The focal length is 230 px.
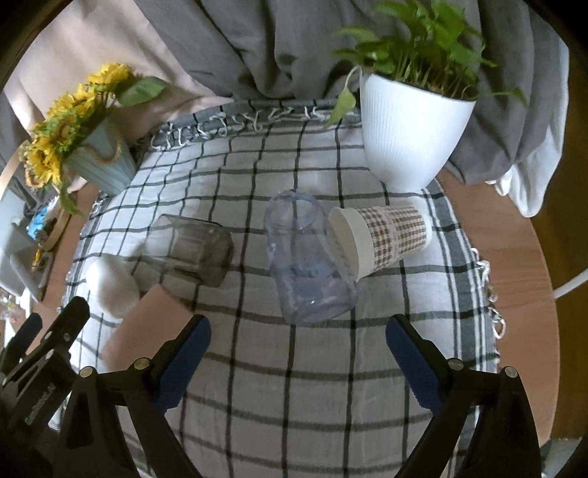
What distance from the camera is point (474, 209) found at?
25.9 centimetres

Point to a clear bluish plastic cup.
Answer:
(307, 263)

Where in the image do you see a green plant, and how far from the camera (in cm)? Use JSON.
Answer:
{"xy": [412, 136], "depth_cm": 19.4}

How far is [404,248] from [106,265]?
0.342m

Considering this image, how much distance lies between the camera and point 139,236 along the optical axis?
300 millimetres

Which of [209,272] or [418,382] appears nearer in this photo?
[418,382]

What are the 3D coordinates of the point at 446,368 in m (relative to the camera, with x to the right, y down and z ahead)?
(0.056, 0.043, 0.063)

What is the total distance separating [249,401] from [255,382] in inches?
0.83

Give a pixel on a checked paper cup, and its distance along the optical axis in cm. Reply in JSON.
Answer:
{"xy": [382, 237], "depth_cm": 18.4}

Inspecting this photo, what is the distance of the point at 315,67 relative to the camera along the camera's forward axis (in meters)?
0.261

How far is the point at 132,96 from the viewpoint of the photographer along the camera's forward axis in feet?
0.811

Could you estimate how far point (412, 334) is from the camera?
88 mm

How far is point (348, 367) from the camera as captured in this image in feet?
0.631

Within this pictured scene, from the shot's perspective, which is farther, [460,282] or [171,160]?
[171,160]

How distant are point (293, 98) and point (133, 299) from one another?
41.5 centimetres

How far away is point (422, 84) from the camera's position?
17.2 centimetres

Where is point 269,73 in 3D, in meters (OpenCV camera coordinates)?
(-0.048, -0.314, 0.304)

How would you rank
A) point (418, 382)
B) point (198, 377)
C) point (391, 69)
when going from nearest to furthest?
point (418, 382) → point (391, 69) → point (198, 377)

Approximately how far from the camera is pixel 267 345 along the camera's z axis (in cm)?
21.1

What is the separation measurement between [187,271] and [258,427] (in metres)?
0.172
